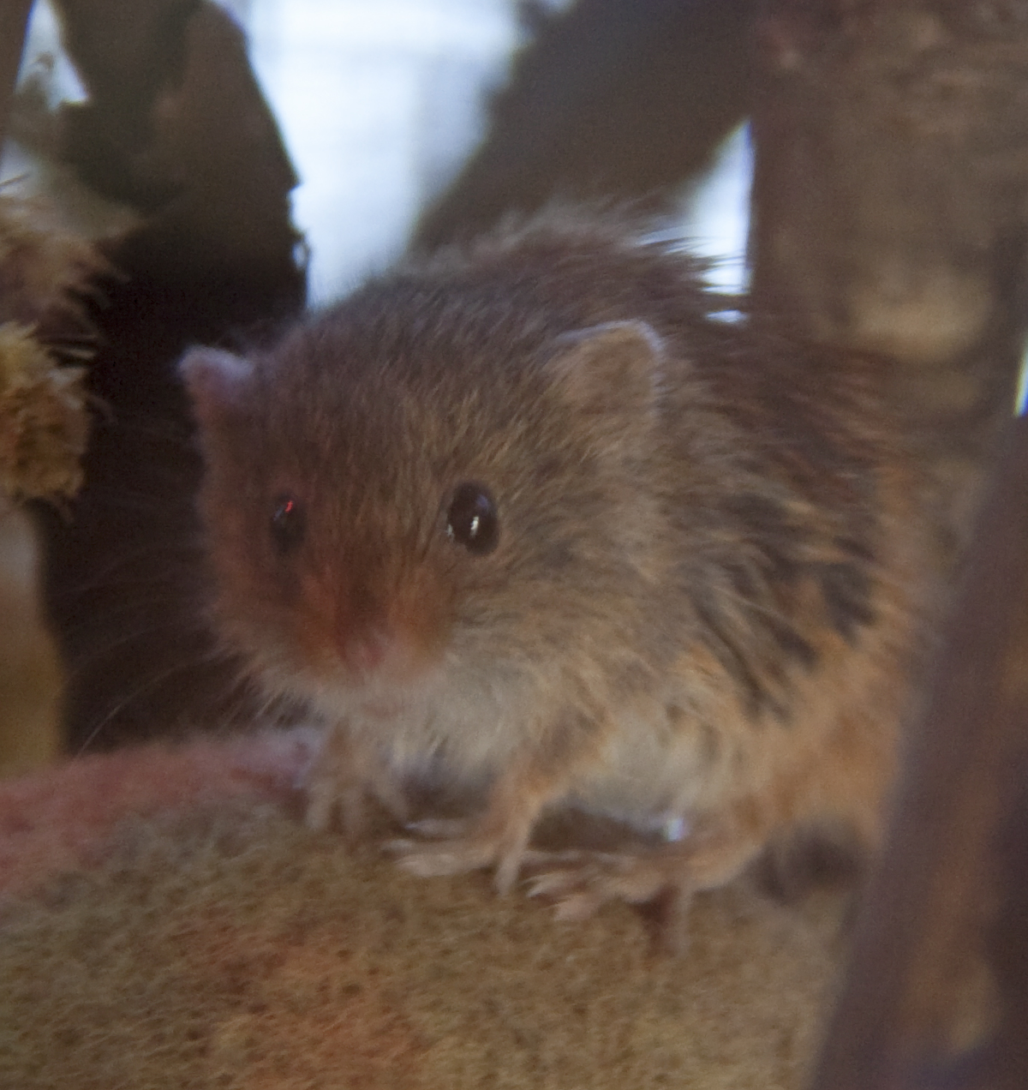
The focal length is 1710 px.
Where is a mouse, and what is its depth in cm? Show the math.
Location: (572, 558)
Endpoints: (180, 368), (899, 721)
Size in pixels = sqrt((899 - 180)^2 + (721 - 368)^2) = 801 px
Real size ≈ 4.3 cm
Distance from the camera = focal length * real size / size in pixels = 1710 * 4.3 / 801 = 9.2 cm
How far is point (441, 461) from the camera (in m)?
0.085
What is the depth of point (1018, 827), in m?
0.054
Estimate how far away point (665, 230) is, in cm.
10.1
